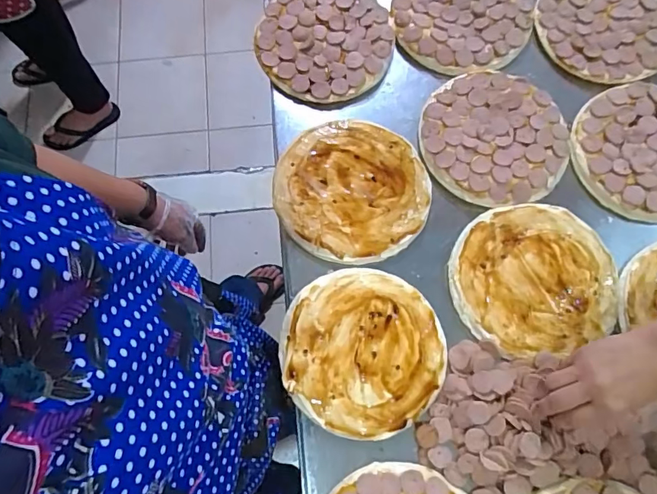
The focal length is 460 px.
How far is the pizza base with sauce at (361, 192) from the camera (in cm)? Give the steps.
Opposite edges: (272, 192), (431, 192)
Actual size ≈ 21.1 cm
Size in pixels = 431 - 272 = 159 px
Depth = focal length × actual size / size in pixels = 460 × 21.1 / 159 = 61.0 cm
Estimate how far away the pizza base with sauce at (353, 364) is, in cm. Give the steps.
Opposite edges: (363, 268), (363, 440)
Actual size ≈ 20.5 cm
Size in pixels = 440 - 268 = 172 px
Depth = focal length × actual size / size in pixels = 460 × 20.5 / 172 = 54.8 cm
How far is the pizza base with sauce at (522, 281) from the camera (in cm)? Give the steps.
Opposite edges: (448, 280), (617, 280)
Actual size ≈ 21.5 cm
Size in pixels = 617 - 448 = 169 px
Depth = focal length × actual size / size in pixels = 460 × 21.5 / 169 = 58.5 cm
